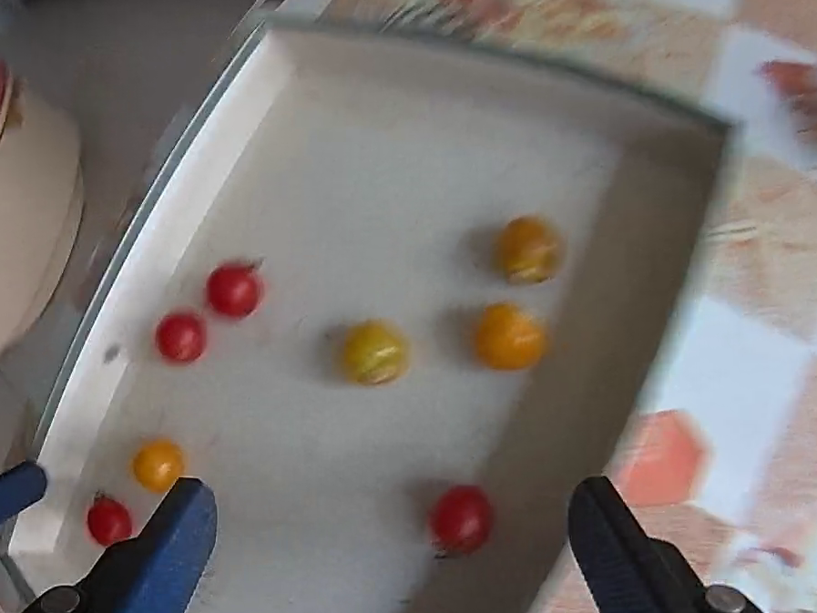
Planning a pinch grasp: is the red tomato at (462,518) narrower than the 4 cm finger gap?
yes

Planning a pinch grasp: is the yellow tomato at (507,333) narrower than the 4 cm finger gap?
yes

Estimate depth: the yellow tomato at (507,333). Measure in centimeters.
The camera is 16.4 cm from the yellow tomato at (507,333).

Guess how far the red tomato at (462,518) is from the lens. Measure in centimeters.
About 16.4 cm.

